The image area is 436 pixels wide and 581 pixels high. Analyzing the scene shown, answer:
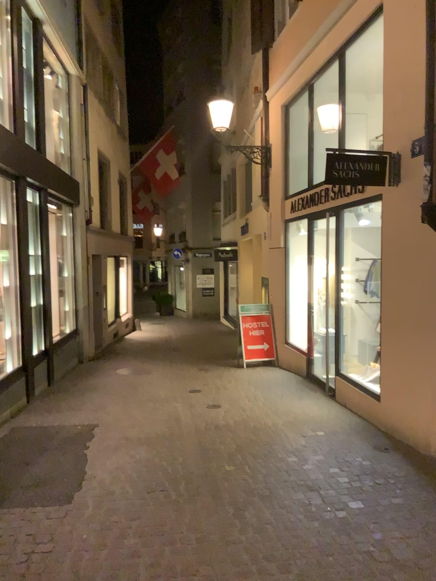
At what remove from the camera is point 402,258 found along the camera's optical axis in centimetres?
461

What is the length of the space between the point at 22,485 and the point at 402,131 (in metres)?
4.43

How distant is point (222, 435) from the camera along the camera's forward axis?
16.1 feet

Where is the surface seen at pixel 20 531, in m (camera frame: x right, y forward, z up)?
(-1.25, 3.06, -1.57)

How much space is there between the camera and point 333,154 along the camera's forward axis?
4512mm

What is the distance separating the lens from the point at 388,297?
4.76 metres

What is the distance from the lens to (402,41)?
4.36 m

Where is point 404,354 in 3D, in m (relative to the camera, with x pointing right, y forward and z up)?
(1.79, 4.61, -0.67)

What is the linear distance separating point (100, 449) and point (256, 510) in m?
1.83

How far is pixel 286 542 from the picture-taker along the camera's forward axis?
289cm

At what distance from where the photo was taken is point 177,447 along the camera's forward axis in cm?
459

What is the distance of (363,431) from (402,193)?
2413 millimetres

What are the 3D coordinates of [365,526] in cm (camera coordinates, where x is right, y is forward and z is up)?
(93, 304, -153)

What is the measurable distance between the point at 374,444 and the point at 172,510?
7.15 ft

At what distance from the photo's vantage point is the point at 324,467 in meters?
4.00

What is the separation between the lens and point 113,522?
318 centimetres
